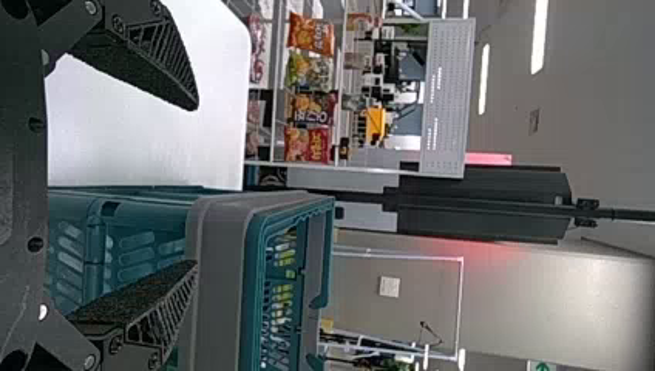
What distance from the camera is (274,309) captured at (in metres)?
0.543

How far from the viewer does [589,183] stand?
265.9 cm

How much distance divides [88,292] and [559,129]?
3.863 meters

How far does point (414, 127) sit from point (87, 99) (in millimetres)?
5477

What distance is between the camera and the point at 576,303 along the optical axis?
1.976 meters

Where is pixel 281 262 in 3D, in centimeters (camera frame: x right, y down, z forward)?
(-7.4, 12.6, 54.1)

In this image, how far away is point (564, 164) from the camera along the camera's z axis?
3009 mm

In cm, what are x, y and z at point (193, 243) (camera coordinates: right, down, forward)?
(-9.2, 4.1, 22.9)

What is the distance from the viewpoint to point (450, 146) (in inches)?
58.09

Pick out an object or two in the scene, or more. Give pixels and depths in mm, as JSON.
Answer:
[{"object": "basket", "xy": [224, 232], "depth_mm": 232}]

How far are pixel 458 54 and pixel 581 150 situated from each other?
2122 mm

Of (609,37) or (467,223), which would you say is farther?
(609,37)

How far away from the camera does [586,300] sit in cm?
196.7

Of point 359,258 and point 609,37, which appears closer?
point 359,258

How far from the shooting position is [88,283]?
0.252m

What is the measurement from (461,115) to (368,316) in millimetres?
1437

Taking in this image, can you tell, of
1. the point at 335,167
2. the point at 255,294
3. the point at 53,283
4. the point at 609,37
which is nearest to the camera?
the point at 255,294

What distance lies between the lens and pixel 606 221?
2402mm
